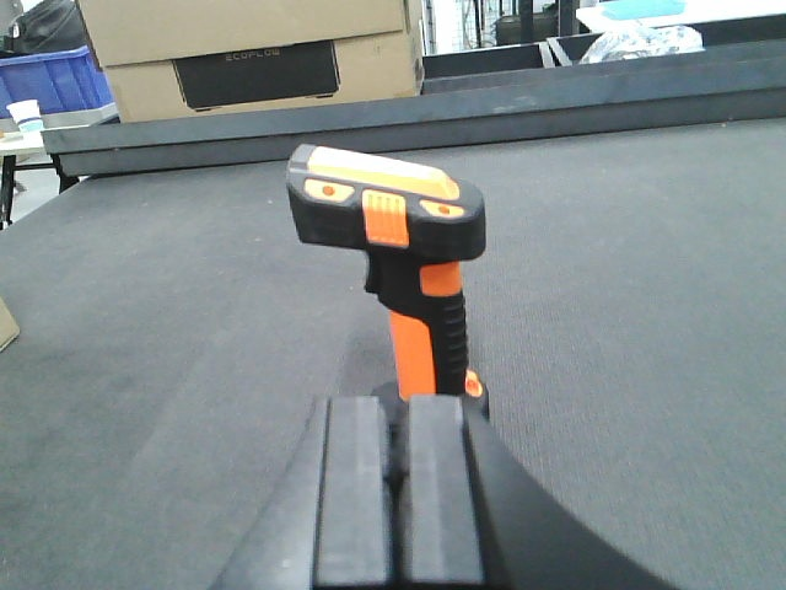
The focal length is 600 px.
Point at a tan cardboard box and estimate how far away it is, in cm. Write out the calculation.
Location: (132, 31)
Opposite edges: (89, 33), (385, 33)
Apparent size = 385 - 89 = 296 px
Actual size ≈ 44.4 cm
Distance from the camera = focal length × actual size / apparent size = 600 × 44.4 / 296 = 90.0 cm
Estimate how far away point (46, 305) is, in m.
0.63
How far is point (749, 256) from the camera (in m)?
0.53
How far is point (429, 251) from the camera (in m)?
0.30
